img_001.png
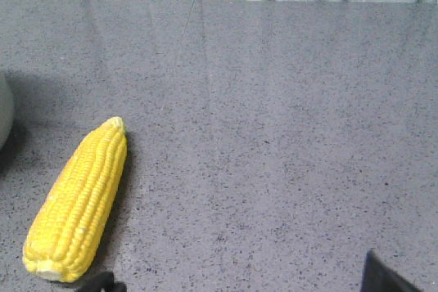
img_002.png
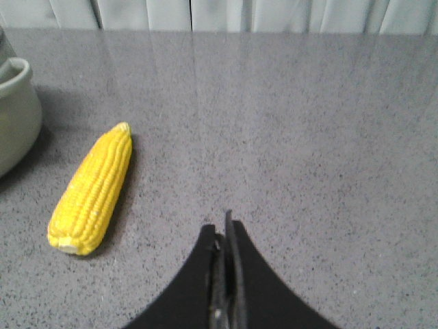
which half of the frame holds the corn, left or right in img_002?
Left.
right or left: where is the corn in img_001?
Left.
